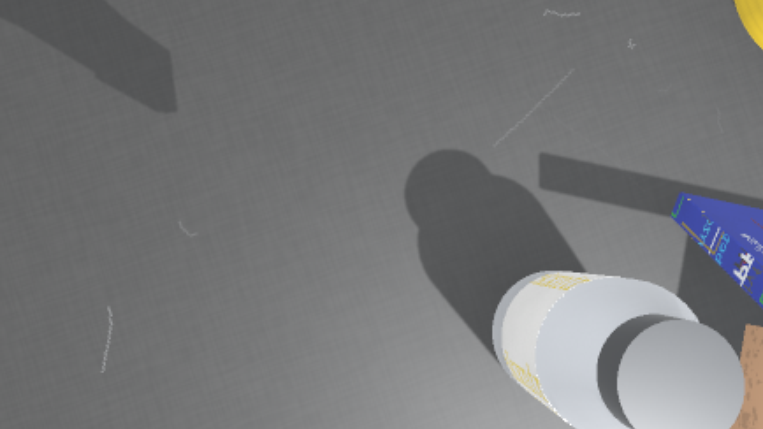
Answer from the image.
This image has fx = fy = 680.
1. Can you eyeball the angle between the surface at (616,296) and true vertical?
~28°
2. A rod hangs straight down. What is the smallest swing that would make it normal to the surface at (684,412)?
~0°
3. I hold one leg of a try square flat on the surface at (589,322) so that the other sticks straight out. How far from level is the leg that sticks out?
~28°
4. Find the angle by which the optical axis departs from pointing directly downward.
~4°
